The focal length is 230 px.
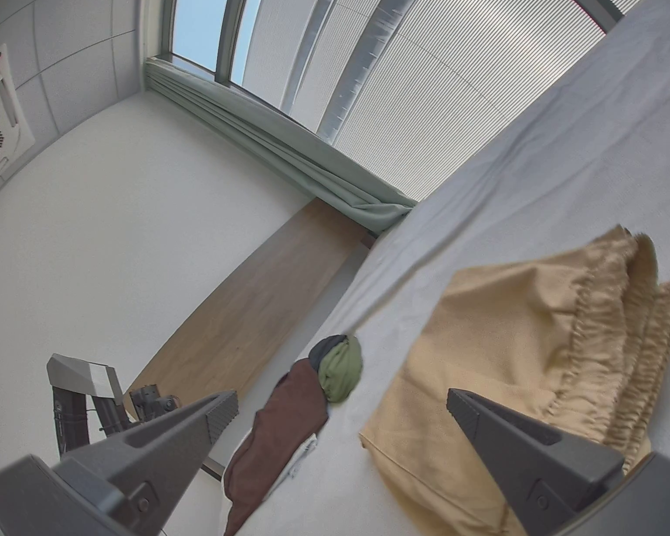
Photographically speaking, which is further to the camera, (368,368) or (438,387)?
(368,368)

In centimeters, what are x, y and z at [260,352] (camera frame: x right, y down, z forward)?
(-31.8, 35.4, 89.0)

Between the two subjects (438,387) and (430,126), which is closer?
(438,387)

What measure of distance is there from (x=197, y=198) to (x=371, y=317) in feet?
3.897

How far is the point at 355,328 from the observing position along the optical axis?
1.851 ft

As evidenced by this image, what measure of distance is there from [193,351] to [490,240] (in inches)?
40.67

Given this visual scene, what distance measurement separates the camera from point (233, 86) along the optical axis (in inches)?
50.30

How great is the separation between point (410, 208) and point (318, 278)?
0.598 m

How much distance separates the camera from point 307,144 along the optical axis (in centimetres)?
115.2

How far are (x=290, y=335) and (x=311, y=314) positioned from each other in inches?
5.73

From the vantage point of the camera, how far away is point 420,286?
0.411 metres

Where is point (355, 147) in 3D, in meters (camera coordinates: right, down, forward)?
(0.108, -0.654, 1.149)

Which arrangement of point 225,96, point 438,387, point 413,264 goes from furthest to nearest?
point 225,96, point 413,264, point 438,387

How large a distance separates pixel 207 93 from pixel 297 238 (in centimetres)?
119.8

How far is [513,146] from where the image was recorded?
441mm

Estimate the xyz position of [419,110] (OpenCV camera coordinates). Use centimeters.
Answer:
(37.5, -71.7, 87.4)

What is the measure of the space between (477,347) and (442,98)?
1076mm

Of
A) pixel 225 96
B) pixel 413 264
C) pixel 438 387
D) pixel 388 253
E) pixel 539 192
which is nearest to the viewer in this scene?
pixel 438 387

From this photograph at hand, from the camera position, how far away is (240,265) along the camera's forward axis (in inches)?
41.20

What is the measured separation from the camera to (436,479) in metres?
0.107

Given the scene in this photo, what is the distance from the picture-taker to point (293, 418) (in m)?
0.389

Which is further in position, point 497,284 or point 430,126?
point 430,126

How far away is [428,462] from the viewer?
119mm
